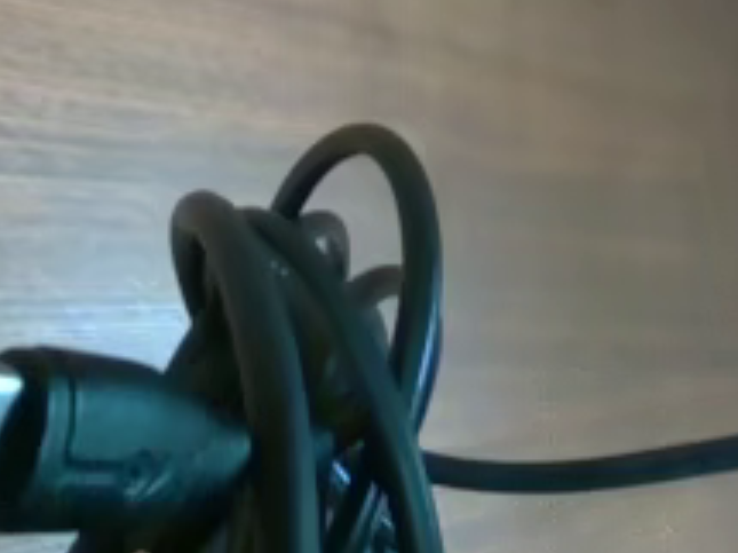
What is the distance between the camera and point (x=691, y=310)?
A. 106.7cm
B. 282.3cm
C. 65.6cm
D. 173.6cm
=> C
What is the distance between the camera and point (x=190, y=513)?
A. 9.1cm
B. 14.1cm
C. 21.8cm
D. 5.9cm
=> A
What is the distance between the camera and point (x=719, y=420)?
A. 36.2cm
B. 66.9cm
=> B
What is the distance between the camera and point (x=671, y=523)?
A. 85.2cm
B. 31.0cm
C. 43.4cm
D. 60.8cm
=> D
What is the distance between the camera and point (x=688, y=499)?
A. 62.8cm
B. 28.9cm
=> A
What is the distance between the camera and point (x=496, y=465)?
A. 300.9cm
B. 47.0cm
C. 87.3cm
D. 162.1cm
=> B
